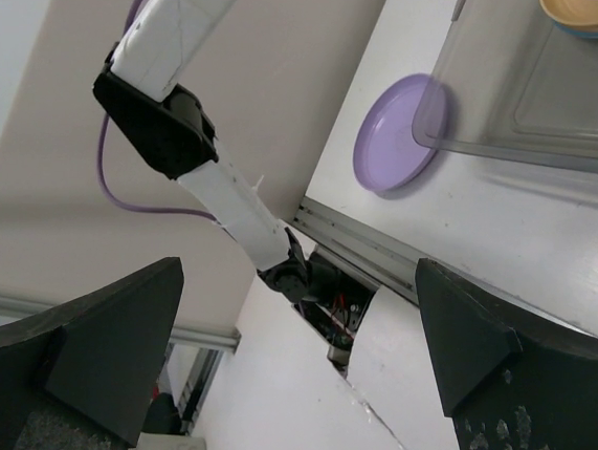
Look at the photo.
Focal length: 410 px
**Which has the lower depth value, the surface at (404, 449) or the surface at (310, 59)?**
It looks like the surface at (404, 449) is nearer.

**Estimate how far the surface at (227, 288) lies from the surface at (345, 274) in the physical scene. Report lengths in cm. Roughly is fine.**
That's roughly 36 centimeters.

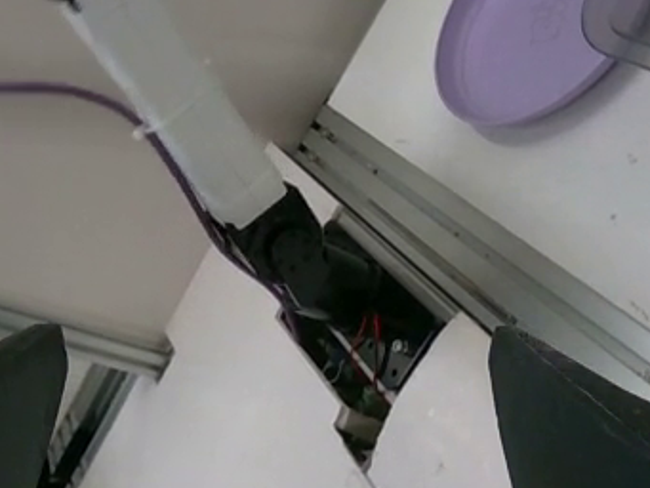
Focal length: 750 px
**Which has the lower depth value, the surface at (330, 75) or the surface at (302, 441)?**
It looks like the surface at (302, 441) is nearer.

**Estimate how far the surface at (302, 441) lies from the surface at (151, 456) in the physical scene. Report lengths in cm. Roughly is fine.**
That's roughly 28 centimeters.

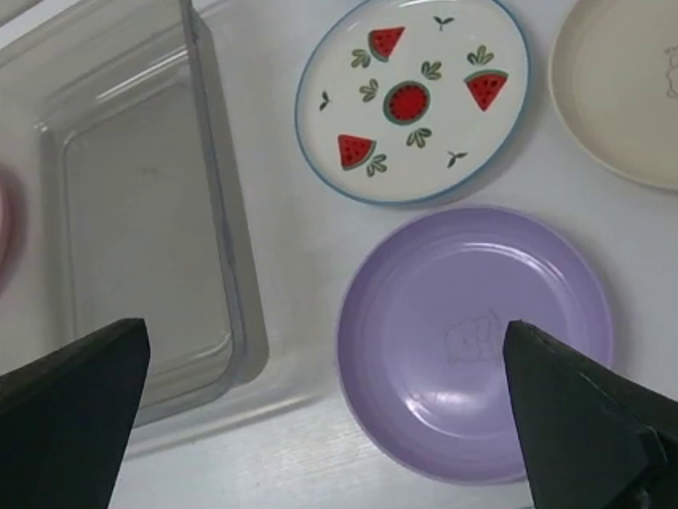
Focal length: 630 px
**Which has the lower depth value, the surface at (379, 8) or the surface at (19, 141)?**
It looks like the surface at (379, 8) is nearer.

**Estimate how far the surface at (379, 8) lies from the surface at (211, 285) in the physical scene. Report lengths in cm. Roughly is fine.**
That's roughly 30 centimeters.

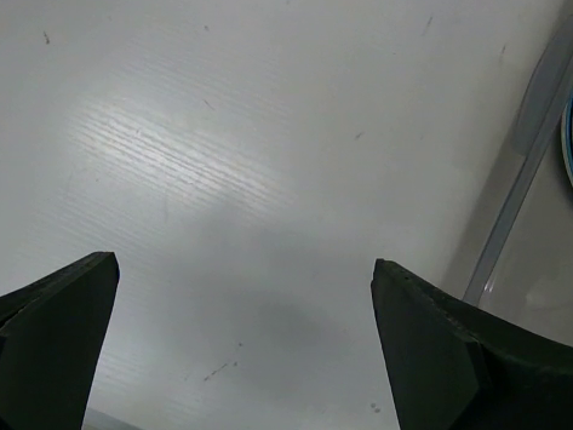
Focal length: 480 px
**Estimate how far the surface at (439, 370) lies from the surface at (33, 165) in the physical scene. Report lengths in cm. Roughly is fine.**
That's roughly 33 centimeters.

